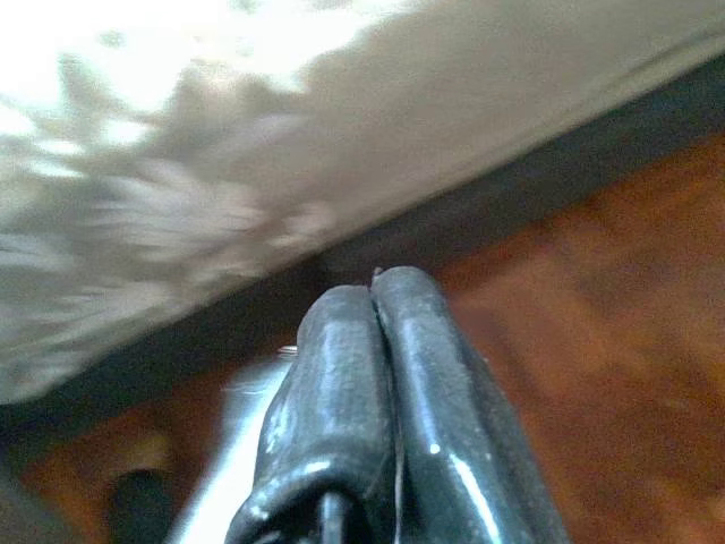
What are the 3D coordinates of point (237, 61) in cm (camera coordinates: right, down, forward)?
(-5.2, -8.5, 18.7)

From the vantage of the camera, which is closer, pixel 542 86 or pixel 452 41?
pixel 452 41

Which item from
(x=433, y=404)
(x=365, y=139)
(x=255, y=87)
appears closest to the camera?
(x=433, y=404)

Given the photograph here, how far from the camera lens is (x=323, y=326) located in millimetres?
69

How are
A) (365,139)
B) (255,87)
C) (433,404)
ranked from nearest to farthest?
(433,404) < (255,87) < (365,139)

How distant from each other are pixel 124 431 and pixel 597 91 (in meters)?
0.902

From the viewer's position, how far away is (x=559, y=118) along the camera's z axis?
328mm

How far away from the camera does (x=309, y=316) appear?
75 mm

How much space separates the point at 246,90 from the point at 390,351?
0.162 meters

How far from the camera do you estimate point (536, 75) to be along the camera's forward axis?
26.9cm

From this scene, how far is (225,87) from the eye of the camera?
189 mm

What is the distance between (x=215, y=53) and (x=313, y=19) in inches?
1.72

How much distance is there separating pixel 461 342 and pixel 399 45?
0.182 m

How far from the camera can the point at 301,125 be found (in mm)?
214

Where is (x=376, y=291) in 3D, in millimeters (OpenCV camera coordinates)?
(2, 5, 82)

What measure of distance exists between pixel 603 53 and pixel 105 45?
0.924 feet

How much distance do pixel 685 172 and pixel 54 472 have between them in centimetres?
133.8

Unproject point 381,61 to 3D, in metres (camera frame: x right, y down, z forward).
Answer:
(0.008, -0.095, 0.209)

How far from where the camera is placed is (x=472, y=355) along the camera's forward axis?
0.066m

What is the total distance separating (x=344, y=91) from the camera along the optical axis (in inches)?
8.32

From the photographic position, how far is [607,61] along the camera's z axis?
0.296 m
